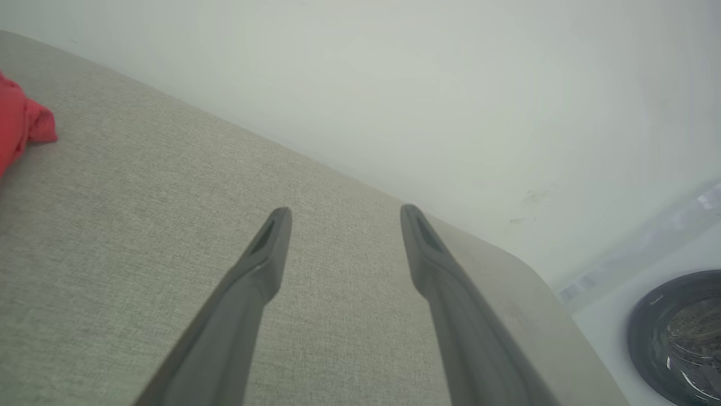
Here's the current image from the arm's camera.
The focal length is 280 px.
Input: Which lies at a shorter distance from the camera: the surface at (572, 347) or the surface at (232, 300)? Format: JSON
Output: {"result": "surface at (232, 300)"}
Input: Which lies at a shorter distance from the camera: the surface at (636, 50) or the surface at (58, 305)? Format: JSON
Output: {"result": "surface at (58, 305)"}
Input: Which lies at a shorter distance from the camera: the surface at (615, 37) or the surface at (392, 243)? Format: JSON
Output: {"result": "surface at (392, 243)"}
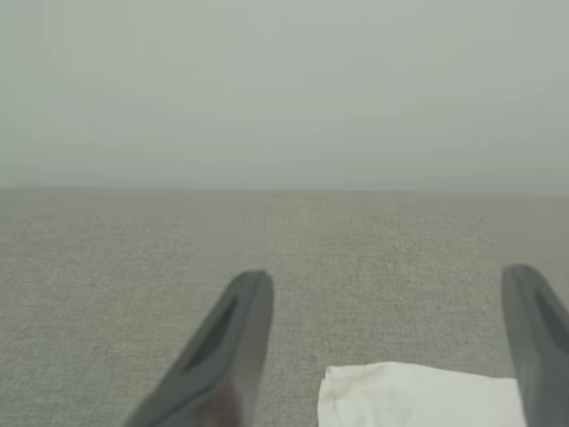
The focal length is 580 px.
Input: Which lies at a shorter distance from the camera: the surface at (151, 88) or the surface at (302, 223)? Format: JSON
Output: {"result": "surface at (302, 223)"}
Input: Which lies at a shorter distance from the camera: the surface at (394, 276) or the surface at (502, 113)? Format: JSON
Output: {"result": "surface at (394, 276)"}
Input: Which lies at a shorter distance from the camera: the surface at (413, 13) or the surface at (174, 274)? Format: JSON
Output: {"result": "surface at (174, 274)"}
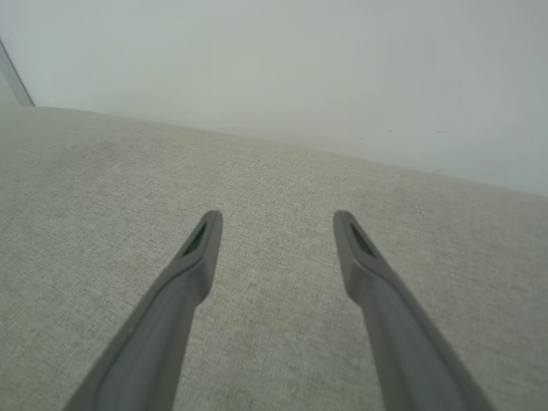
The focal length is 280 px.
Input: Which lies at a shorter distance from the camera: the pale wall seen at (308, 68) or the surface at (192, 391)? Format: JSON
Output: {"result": "surface at (192, 391)"}
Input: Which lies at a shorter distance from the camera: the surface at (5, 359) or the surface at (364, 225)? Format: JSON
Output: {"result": "surface at (5, 359)"}
